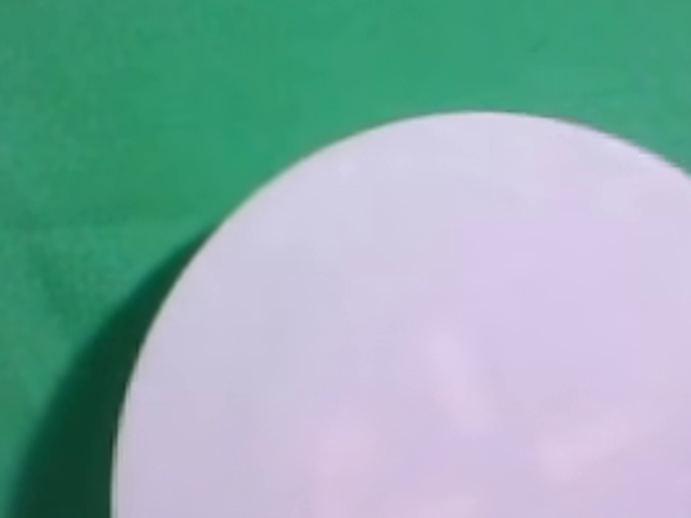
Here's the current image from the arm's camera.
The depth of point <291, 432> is 207 mm.
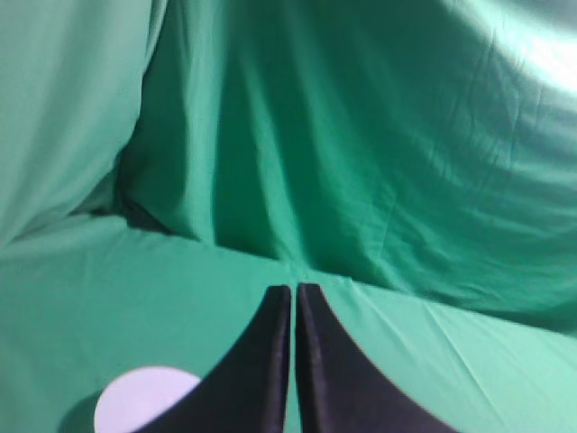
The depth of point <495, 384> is 578 mm.
